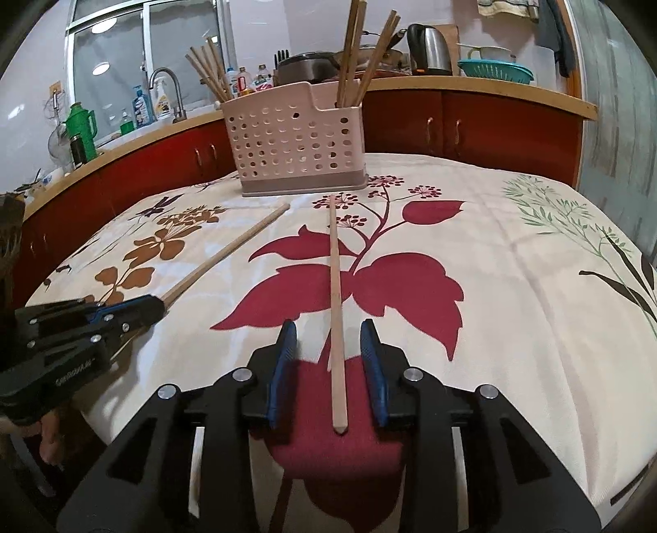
The surface at <279, 77> appears at a camera distance of 99.0cm.
The distance from the surface at <362, 412> to the surface at <188, 69> is 188.3cm.
The surface at <362, 412> lies at roughly 9.6cm from the camera.
As far as I can tell, the surface at <488, 89> is 39.9cm from the camera.
In this image, the depth of the surface at <141, 235> is roughly 30.8cm.
The distance between the lens and the surface at <187, 313> is 15.9cm.
